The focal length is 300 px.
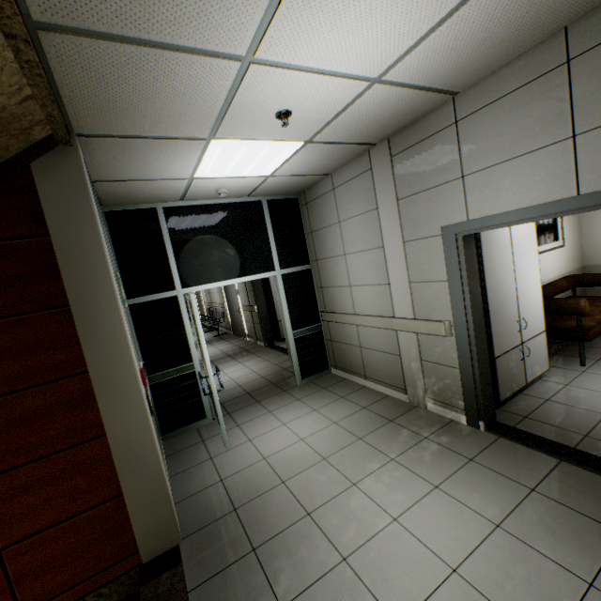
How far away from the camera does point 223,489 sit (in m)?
3.05

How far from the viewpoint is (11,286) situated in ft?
6.59

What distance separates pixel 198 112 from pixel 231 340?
28.6ft

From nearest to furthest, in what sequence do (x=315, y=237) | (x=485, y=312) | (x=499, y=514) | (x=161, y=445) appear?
1. (x=499, y=514)
2. (x=485, y=312)
3. (x=161, y=445)
4. (x=315, y=237)

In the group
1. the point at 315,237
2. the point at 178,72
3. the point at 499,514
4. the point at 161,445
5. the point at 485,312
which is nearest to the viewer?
the point at 178,72

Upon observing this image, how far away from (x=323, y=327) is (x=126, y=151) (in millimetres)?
3949

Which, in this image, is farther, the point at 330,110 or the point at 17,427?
the point at 330,110

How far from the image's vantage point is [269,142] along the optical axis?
292 centimetres

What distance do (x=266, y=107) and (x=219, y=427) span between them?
383 cm

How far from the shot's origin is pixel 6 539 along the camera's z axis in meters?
2.01

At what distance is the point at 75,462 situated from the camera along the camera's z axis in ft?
7.18

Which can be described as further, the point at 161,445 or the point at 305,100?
the point at 161,445

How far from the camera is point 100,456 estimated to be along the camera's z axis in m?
2.26

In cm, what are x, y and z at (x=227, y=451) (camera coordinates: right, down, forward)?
(-90, 186, 371)

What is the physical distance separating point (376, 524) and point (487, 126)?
3368 mm

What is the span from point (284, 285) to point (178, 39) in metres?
3.82

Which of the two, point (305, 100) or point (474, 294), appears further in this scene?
point (474, 294)

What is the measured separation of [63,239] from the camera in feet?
6.93

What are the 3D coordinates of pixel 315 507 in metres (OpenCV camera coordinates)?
(0.13, 1.80, 2.61)

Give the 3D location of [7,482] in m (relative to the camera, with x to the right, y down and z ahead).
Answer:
(-1.96, 1.22, 2.01)

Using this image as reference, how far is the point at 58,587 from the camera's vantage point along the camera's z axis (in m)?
2.15

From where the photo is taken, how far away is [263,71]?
1866 mm

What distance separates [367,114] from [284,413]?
383 cm
